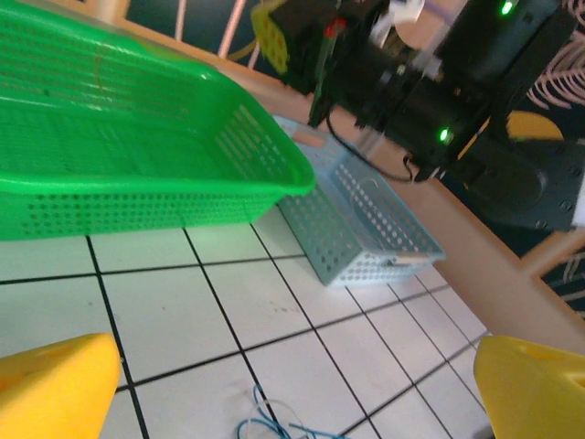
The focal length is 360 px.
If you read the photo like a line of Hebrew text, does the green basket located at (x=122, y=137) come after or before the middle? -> after
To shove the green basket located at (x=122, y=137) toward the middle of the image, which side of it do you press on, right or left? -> left
